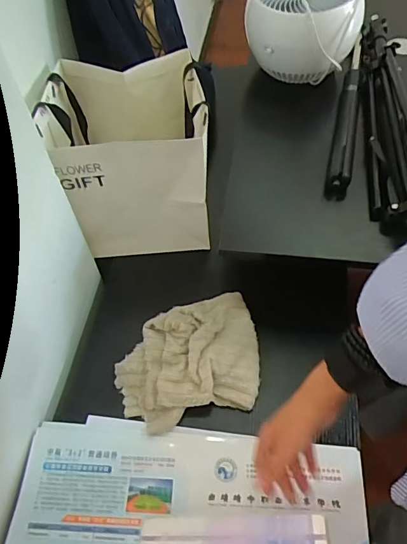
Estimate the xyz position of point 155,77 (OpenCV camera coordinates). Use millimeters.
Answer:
(-76, -306, 685)

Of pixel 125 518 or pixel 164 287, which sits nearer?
pixel 125 518

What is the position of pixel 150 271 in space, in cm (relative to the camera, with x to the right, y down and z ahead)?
(-9.4, -0.2, 76.9)

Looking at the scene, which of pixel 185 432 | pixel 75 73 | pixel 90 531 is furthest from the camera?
pixel 75 73

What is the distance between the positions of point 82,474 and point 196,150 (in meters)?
0.44

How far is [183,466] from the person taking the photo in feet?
1.79

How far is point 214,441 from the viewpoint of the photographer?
564mm

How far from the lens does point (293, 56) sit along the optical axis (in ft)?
2.35

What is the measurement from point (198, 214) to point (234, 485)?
1.261ft

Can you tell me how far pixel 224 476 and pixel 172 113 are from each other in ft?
1.86

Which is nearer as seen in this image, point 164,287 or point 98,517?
point 98,517

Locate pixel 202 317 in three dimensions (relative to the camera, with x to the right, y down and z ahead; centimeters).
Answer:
(-0.1, 6.7, 64.0)

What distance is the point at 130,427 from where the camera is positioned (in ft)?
1.89

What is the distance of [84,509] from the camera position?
0.52 metres

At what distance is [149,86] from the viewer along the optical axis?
698 millimetres

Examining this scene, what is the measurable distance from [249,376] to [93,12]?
0.62m

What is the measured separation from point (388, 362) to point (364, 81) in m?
0.62

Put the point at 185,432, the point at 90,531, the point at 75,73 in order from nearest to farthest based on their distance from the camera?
the point at 90,531, the point at 185,432, the point at 75,73

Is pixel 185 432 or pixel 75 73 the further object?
pixel 75 73

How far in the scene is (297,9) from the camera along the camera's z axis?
683 millimetres

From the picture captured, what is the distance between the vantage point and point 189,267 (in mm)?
767

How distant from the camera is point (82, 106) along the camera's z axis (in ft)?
2.48

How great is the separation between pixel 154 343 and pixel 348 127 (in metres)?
0.44
